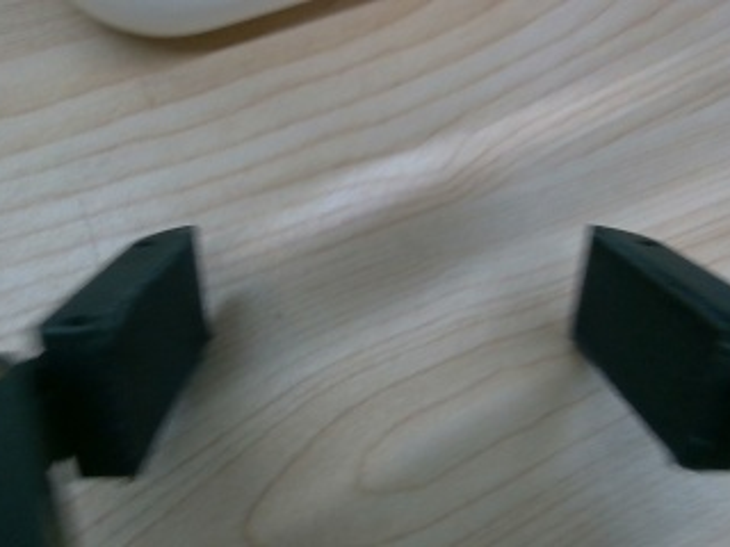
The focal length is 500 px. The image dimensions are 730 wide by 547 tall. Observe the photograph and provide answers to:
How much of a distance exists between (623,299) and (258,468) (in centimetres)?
7.2

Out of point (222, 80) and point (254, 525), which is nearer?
point (254, 525)

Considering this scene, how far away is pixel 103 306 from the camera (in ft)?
0.215

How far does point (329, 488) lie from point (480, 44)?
0.124m

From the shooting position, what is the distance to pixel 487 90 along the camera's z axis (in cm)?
13.6

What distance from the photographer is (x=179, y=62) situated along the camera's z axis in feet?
0.432

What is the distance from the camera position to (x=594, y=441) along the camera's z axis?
0.328 ft

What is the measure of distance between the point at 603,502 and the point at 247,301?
0.268 ft

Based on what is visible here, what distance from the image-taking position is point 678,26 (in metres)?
0.152

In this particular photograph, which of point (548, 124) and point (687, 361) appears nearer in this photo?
point (687, 361)

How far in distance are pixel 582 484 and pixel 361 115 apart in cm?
9.9

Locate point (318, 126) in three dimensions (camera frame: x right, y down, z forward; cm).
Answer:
(-1.2, -3.8, 12.6)

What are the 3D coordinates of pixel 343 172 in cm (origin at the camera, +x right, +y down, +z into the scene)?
(-0.5, -2.5, 12.1)

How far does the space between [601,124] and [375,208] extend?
6.9 centimetres

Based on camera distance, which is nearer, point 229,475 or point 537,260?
point 229,475

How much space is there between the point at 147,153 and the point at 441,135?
0.074m

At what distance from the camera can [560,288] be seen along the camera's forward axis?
0.113m

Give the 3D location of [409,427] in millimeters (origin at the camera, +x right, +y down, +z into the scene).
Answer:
(9, 31, 98)

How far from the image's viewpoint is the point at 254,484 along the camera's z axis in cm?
9.2

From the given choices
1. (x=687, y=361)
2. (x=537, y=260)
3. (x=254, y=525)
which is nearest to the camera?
(x=687, y=361)

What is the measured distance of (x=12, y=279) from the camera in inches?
4.12

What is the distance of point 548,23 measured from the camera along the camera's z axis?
14.8 cm

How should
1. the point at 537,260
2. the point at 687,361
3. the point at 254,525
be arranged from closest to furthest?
the point at 687,361
the point at 254,525
the point at 537,260
